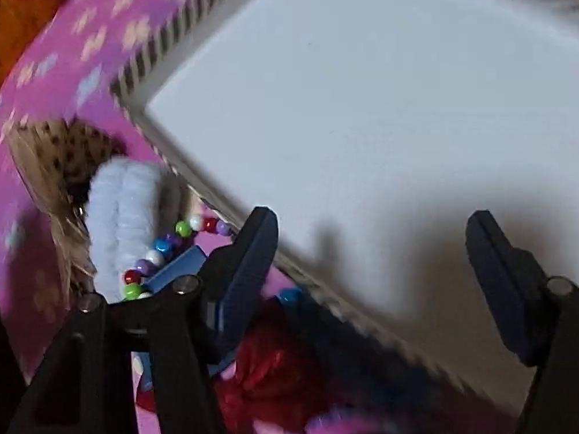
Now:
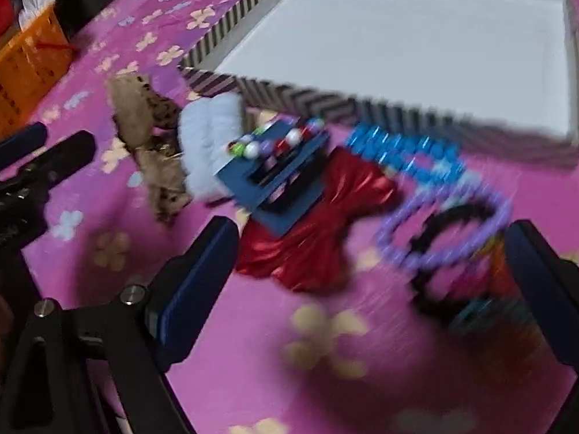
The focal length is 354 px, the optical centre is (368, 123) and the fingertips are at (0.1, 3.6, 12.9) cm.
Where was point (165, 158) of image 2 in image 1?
[80, 232]
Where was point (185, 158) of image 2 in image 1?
[91, 251]
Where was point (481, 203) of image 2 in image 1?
out of view
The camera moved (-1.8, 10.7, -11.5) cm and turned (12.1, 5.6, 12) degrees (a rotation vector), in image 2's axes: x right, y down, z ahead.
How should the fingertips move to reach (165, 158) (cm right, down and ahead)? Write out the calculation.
Match in image 1: (80, 232)
Lens distortion: too large to triangulate
Estimated depth ≈ 23.3 cm
Right of the camera ≈ -15.2 cm
Down from the camera ≈ 2.6 cm
From the fingertips = (right, down, depth) - fingertips = (-15.2, 2.6, 23.3) - (0.1, 3.6, 12.9) = (-15.3, -1.0, 10.4) cm
Between the fingers? no
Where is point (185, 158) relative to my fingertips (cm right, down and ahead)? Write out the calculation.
Match in image 1: (91, 251)
Lens distortion: too large to triangulate
Estimated depth ≈ 22.4 cm
Right of the camera ≈ -12.9 cm
Down from the camera ≈ 2.4 cm
From the fingertips = (right, down, depth) - fingertips = (-12.9, 2.4, 22.4) - (0.1, 3.6, 12.9) = (-13.0, -1.2, 9.5) cm
Between the fingers? no
